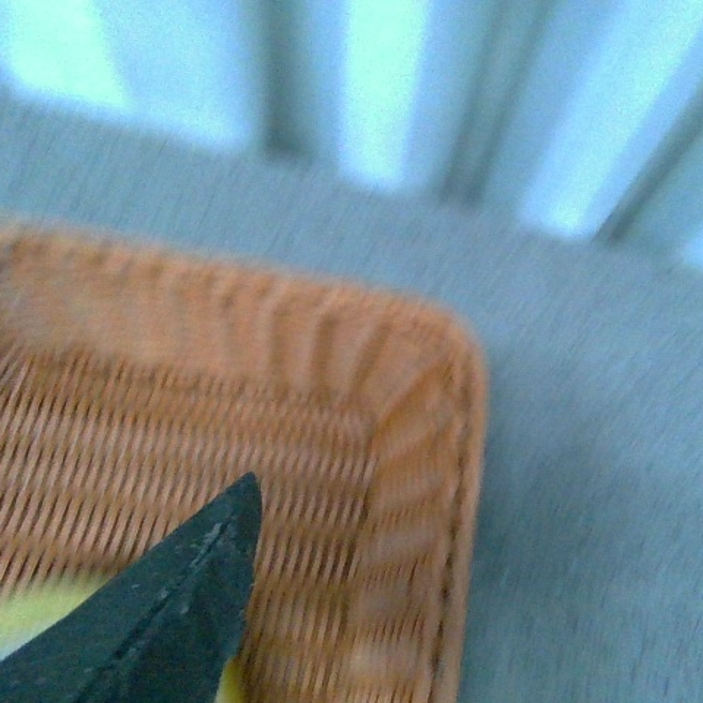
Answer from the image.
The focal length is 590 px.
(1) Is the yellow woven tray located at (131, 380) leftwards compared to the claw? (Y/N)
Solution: Y
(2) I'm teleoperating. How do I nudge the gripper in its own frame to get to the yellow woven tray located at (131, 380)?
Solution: left by 5.9 inches; down by 3.0 inches; forward by 6.2 inches
